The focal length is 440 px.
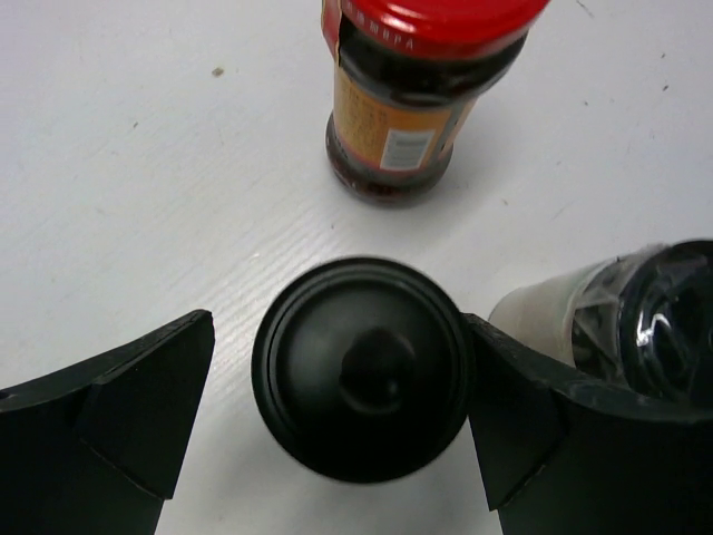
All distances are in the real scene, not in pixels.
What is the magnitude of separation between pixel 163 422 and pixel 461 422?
0.077 m

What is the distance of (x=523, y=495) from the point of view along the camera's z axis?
0.091 meters

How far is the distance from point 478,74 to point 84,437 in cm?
13.2

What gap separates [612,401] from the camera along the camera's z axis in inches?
2.89

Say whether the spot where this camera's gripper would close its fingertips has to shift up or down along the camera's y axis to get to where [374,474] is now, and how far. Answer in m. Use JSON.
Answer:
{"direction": "down", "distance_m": 0.034}

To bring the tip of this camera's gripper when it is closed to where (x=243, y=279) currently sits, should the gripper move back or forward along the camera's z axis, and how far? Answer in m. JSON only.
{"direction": "forward", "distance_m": 0.081}

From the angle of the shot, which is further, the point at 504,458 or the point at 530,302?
the point at 530,302

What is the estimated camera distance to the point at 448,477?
0.707 ft

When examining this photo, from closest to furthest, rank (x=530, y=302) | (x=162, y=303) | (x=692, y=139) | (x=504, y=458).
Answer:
(x=504, y=458) → (x=530, y=302) → (x=162, y=303) → (x=692, y=139)

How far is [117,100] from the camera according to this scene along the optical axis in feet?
0.808

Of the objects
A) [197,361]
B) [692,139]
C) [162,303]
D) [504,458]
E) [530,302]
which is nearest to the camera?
[504,458]

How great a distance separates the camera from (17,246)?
0.229 metres

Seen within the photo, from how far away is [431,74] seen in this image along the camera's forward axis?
4.94 inches

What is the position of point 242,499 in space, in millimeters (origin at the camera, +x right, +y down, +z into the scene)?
(-51, 110, 210)

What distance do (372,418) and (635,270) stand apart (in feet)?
0.294

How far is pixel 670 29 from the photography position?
269 millimetres

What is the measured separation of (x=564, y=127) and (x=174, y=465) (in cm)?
26.0

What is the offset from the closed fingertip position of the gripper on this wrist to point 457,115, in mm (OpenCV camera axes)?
(44, -72, 6)

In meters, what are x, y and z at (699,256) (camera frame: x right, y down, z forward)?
(0.104, -0.004, 0.128)

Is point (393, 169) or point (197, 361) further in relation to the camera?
point (393, 169)

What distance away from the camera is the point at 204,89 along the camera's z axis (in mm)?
250

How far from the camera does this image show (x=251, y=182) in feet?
0.788

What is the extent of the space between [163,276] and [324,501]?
0.140 meters

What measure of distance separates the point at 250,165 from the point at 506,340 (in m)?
0.178

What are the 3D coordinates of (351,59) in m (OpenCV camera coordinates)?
(0.001, -0.064, 0.132)

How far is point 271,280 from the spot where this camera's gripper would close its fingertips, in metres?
0.089

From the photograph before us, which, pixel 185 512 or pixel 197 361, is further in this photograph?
pixel 185 512
